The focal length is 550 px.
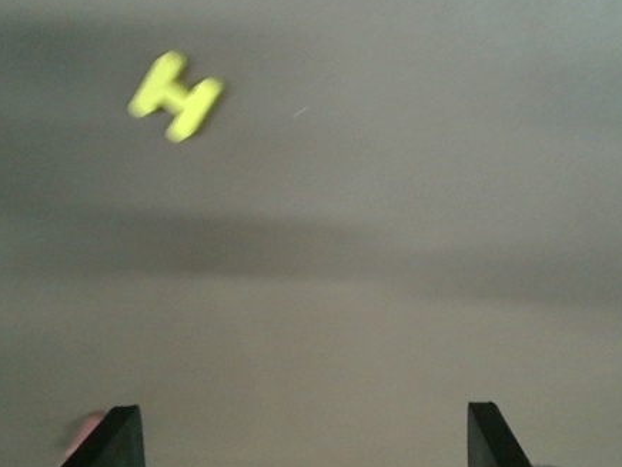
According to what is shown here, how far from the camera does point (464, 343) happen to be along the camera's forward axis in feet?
1.027

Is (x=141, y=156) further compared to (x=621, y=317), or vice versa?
(x=621, y=317)

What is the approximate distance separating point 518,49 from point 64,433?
34.2 cm

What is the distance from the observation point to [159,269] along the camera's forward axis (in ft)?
0.996

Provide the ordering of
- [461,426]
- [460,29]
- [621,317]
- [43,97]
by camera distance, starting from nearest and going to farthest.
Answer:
[460,29] → [43,97] → [621,317] → [461,426]

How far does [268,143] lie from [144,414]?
0.189 meters

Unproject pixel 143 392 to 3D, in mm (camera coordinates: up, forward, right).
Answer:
(-94, 338, -99)

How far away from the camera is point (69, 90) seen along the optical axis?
26.7 centimetres

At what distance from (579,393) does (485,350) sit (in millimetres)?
67

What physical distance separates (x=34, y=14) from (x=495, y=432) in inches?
10.06

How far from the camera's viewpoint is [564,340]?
0.309 meters

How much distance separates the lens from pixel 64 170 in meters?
0.283

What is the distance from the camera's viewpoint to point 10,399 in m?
0.346

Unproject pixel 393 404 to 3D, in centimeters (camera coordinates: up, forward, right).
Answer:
(-10.3, 33.3, 5.0)

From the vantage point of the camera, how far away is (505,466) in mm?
115

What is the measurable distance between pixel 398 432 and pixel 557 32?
0.243m

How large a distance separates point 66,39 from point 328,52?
12.1 centimetres

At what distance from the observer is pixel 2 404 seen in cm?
34.8

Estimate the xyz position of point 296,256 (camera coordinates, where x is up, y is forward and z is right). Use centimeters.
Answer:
(-1.2, 29.6, -0.8)

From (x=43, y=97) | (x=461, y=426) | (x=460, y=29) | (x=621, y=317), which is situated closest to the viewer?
(x=460, y=29)

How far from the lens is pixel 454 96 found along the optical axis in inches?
10.10

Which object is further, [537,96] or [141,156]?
[141,156]

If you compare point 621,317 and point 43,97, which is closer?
point 43,97
